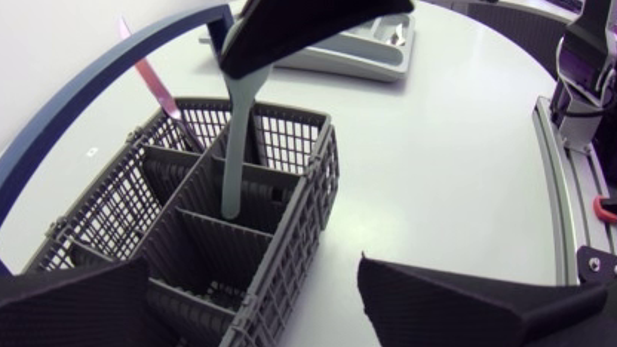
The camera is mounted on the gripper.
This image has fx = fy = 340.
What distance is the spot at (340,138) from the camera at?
About 16.3 inches.

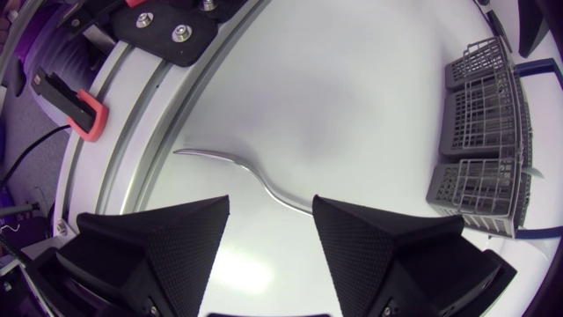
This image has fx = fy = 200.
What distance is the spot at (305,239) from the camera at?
About 6.1 inches.

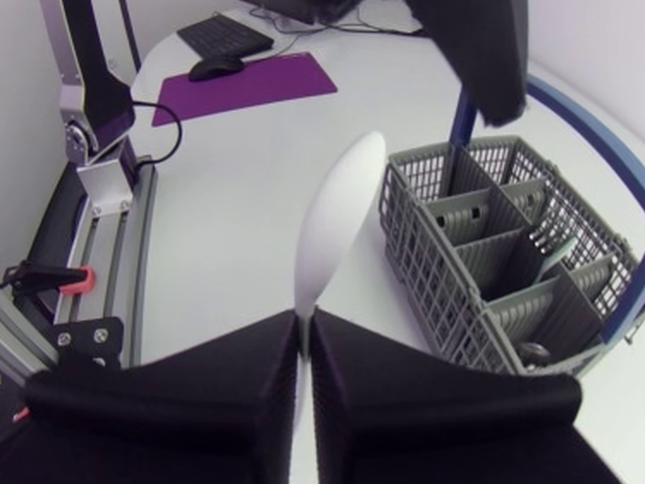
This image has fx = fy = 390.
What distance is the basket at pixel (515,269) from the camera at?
About 11.4 inches.

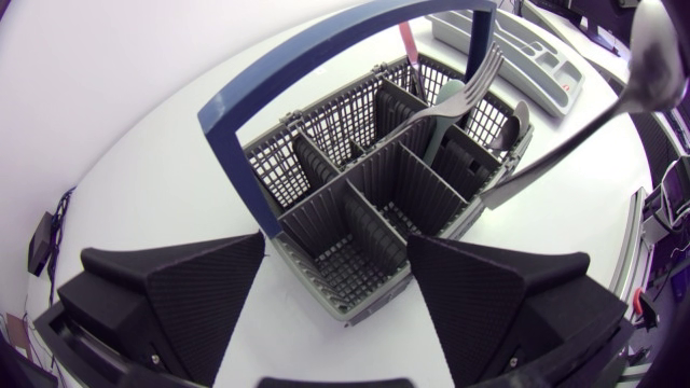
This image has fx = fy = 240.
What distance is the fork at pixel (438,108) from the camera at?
About 6.3 inches.

